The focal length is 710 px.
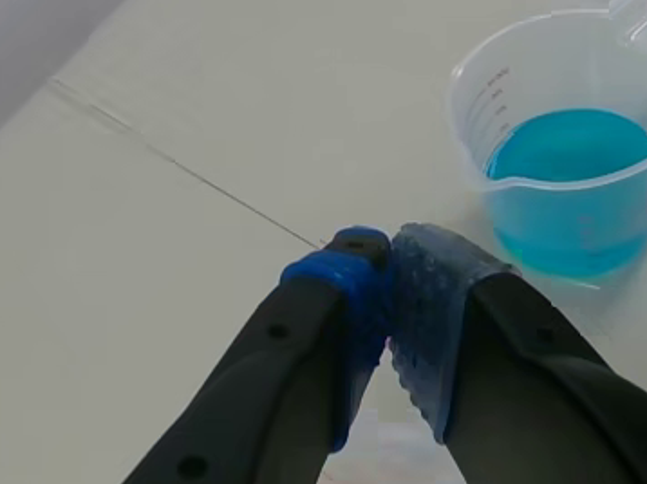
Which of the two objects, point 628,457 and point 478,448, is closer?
point 628,457

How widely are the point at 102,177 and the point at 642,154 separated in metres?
0.316

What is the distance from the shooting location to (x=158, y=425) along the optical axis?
350mm

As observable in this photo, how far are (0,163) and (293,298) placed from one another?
17.91 inches

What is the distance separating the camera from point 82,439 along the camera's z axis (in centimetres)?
36.0

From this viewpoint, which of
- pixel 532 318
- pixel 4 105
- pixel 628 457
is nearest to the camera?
pixel 628 457

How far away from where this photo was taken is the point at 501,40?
0.298 meters

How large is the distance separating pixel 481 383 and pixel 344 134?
1.034 ft

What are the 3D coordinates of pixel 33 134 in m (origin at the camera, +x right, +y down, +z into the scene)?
(-0.204, -0.076, 0.498)

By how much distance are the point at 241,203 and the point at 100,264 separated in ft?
0.299

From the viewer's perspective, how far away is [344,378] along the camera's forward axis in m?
0.112

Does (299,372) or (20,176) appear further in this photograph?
(20,176)

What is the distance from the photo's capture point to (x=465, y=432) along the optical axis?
0.108 meters

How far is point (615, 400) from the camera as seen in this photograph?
0.254ft

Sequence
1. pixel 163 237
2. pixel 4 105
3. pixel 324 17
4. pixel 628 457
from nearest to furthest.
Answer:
pixel 628 457 → pixel 163 237 → pixel 324 17 → pixel 4 105

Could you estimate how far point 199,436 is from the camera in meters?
0.074

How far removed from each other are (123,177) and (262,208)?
4.18 inches

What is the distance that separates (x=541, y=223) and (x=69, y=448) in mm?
254

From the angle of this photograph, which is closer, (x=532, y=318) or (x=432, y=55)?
(x=532, y=318)

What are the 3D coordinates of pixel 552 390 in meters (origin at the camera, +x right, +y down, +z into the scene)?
(0.026, 0.017, 0.081)

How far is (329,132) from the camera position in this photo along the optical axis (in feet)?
1.345

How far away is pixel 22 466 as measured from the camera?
1.188ft

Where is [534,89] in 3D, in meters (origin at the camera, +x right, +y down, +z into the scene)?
(0.095, -0.069, 0.320)
